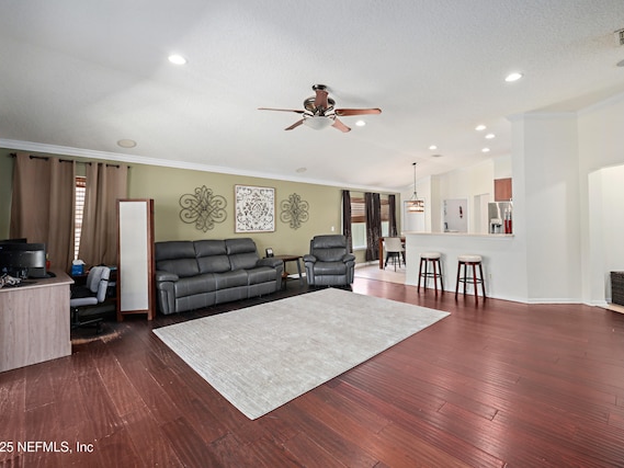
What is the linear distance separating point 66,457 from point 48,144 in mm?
4372

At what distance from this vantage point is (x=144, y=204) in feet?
14.1

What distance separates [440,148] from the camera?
5.91m

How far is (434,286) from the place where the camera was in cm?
538

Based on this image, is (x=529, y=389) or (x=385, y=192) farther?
(x=385, y=192)

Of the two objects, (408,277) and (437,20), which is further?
(408,277)

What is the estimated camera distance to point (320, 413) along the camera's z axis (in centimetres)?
196

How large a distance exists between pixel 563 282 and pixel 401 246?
3988mm

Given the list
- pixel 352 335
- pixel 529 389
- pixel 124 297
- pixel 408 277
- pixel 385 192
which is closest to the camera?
pixel 529 389

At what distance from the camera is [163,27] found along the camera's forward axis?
2.43m

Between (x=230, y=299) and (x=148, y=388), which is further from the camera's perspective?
(x=230, y=299)

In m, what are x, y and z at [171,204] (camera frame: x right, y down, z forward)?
(-2.60, -0.55, 5.46)

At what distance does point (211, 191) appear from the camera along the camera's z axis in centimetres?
590

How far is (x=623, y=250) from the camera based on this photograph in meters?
4.05

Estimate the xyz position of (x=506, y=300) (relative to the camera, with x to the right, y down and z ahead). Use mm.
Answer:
(3175, 1090, 4530)

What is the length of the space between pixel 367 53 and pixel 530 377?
3.17m

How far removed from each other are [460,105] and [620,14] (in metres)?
1.71

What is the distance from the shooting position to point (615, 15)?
86.3 inches

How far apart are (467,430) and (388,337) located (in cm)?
147

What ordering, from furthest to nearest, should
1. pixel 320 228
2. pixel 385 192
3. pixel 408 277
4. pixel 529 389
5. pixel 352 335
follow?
pixel 385 192 > pixel 320 228 > pixel 408 277 > pixel 352 335 > pixel 529 389

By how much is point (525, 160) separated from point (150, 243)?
5847 millimetres

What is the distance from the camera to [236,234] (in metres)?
6.30

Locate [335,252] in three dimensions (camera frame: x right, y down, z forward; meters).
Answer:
(0.53, 0.42, 6.42)
